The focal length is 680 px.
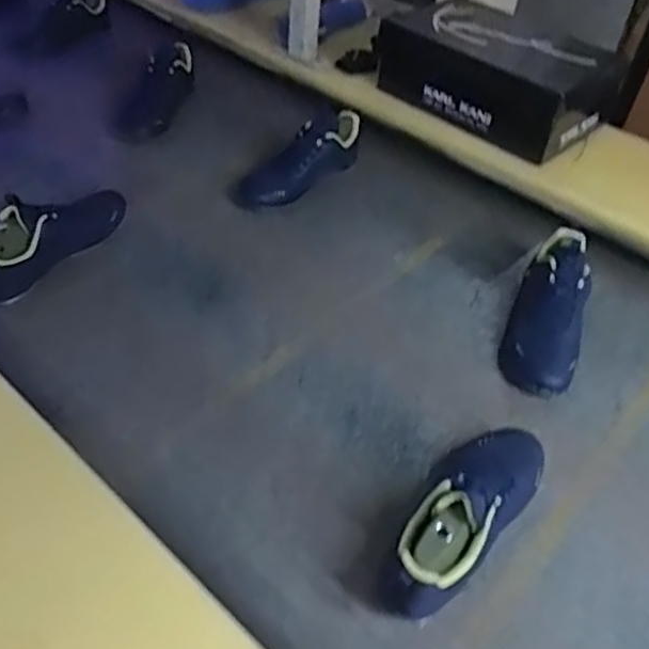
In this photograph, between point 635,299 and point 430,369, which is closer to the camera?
point 430,369

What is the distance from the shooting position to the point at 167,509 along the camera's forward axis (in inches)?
25.58

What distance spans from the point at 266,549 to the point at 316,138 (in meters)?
0.641

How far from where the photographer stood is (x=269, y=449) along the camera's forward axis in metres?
0.708

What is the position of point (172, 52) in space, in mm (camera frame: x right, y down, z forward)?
(-267, -477, 1181)

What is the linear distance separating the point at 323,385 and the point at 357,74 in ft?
2.518

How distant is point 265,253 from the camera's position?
959 mm

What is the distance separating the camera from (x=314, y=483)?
695 mm

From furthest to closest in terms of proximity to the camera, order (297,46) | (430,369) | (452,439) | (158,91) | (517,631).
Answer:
(297,46) → (158,91) → (430,369) → (452,439) → (517,631)

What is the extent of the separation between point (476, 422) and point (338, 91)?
781 millimetres

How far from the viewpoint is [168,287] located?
870mm

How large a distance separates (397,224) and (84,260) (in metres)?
0.457

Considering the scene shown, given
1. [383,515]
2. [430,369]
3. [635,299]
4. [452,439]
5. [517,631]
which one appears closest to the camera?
[517,631]

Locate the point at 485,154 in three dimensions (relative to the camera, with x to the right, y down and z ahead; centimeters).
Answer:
(27.4, -29.1, 116.3)

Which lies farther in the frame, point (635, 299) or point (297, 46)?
point (297, 46)

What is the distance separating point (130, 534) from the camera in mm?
541

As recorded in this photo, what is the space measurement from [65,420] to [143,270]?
24.8 cm

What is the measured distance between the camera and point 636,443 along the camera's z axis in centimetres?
77.0

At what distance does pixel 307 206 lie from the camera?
1.041 m

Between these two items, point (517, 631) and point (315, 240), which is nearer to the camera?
point (517, 631)

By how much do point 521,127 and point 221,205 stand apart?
19.58 inches

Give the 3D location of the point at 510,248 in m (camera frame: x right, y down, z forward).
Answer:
(0.277, -0.114, 1.016)

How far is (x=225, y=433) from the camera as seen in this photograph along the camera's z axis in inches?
28.14
